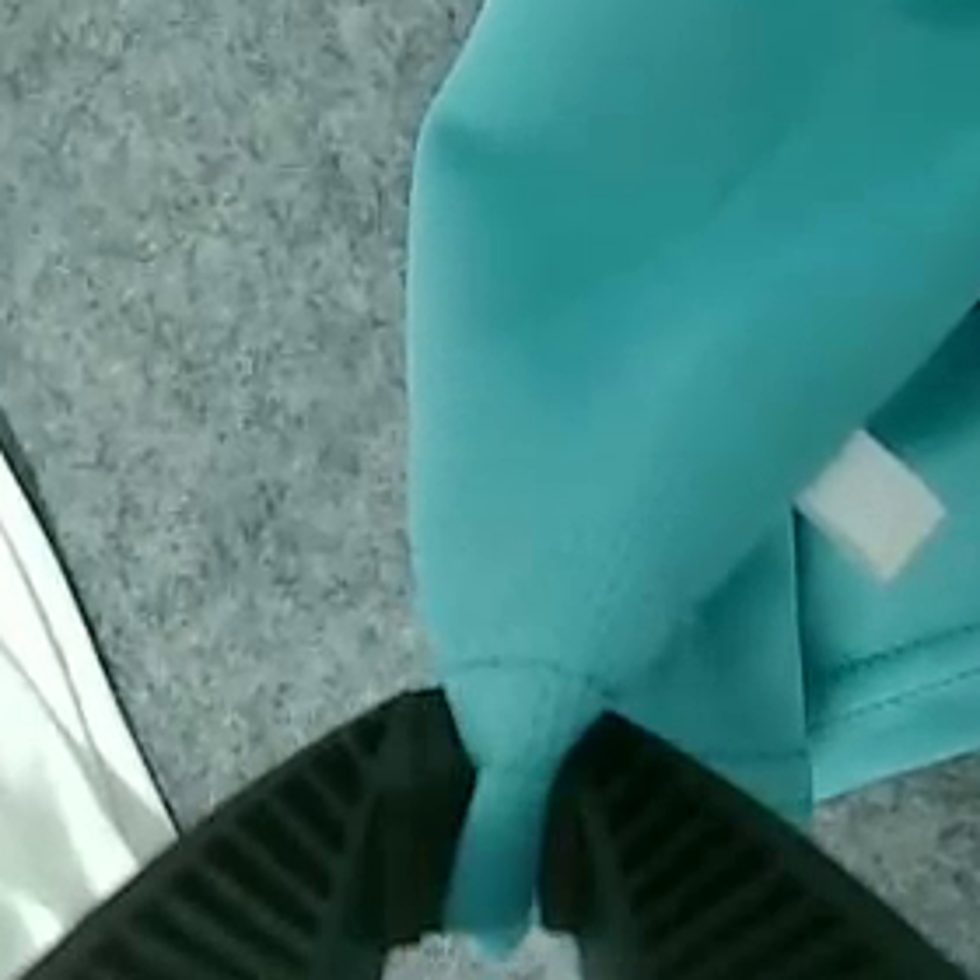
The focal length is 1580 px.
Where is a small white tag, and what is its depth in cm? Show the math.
Pixel: (862, 502)
Edge pixels: (841, 543), (908, 467)
Size in the image = √((908 − 841)² + (543 − 467)²) = 101 px
Actual size ≈ 1.3 cm
Depth = focal length × actual size / size in the image = 1580 × 1.3 / 101 = 20.3 cm
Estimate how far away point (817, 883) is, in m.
0.105
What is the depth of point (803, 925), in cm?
10.1
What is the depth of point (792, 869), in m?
0.107
